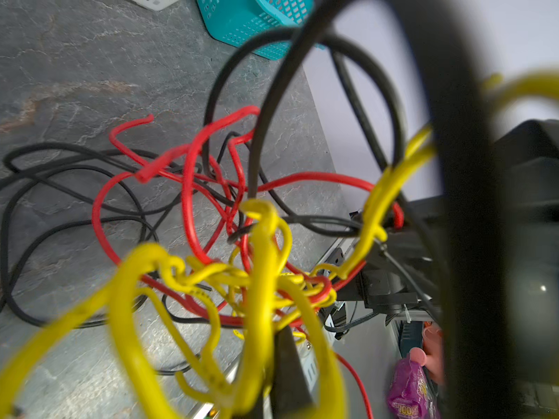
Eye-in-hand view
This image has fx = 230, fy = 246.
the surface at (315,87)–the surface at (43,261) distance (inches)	26.0
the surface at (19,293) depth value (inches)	5.6
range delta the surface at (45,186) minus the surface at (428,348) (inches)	-22.0
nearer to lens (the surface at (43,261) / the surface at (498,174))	surface at (498,174)
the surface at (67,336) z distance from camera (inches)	6.2
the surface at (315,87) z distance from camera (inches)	25.7
